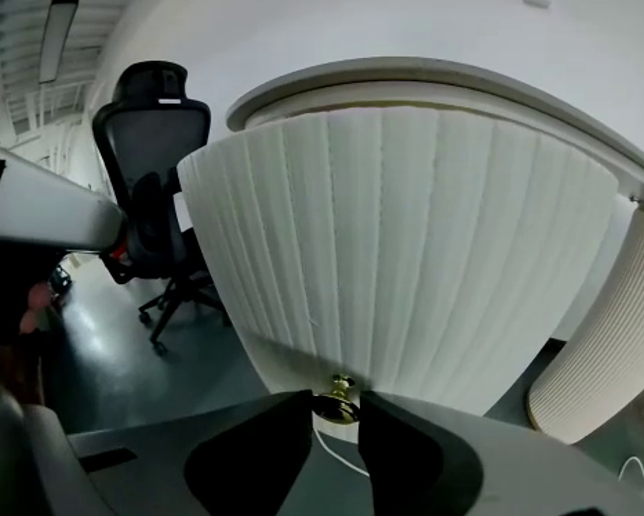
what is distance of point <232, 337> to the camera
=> 89.8 centimeters
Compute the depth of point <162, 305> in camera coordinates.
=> 93.1 centimeters
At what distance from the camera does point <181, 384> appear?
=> 69.7 centimeters
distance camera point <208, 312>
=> 106.7 centimeters
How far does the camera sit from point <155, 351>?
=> 85.5 centimeters
